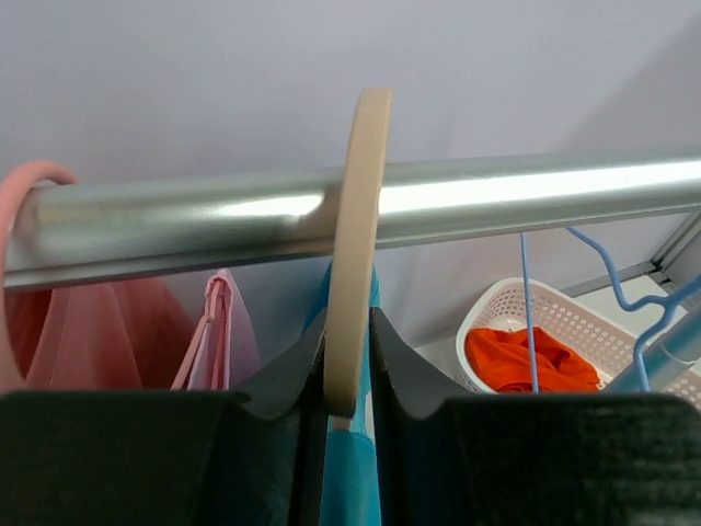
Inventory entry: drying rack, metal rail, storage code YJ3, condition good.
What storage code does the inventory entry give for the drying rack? The storage code for the drying rack is YJ3.
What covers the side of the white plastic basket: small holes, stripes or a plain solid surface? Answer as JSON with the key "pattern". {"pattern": "small holes"}
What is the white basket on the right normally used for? It is normally used for holding or carrying laundry.
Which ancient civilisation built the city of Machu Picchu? Machu Picchu was built by the Inca civilisation.
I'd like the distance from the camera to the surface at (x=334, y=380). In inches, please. 3.3 inches.
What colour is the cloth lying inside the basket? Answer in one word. Orange
